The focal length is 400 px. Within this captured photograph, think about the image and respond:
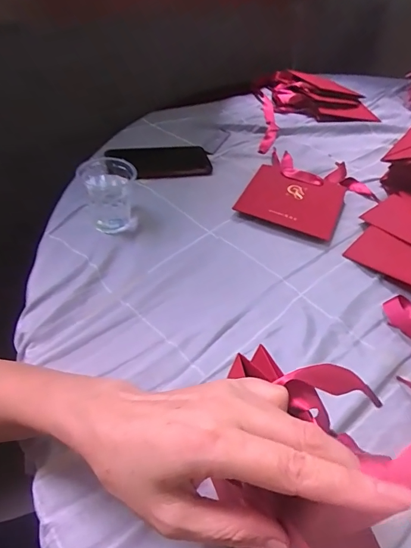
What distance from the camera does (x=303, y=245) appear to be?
1.798 feet

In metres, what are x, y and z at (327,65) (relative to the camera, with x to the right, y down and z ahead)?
(0.397, -0.677, 1.311)

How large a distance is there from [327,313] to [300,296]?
3.6 cm

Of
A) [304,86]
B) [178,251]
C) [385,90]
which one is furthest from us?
[385,90]

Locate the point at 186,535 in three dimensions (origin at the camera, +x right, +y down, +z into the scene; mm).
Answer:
(-9, 119, 185)

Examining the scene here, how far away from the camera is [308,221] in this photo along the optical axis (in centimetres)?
56.8

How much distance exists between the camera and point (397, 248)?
0.527 m

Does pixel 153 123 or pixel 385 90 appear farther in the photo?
pixel 385 90

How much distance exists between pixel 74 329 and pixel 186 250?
0.569ft

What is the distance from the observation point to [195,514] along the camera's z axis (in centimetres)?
18.7

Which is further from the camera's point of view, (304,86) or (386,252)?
(304,86)

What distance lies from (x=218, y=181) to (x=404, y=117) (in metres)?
0.522

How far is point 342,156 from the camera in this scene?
748 mm

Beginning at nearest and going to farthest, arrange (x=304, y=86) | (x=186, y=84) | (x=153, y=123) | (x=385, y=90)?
(x=153, y=123), (x=304, y=86), (x=385, y=90), (x=186, y=84)

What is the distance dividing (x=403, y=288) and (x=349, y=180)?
23.2 cm

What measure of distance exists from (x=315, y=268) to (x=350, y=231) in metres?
0.106

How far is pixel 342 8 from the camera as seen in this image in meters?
1.055

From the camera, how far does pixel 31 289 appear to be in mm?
447

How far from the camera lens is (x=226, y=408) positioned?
192mm

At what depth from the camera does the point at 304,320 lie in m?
0.459

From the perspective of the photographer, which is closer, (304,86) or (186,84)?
(304,86)

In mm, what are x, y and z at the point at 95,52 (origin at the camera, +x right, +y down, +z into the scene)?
(-198, -398, 726)

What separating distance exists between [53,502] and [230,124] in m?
0.674
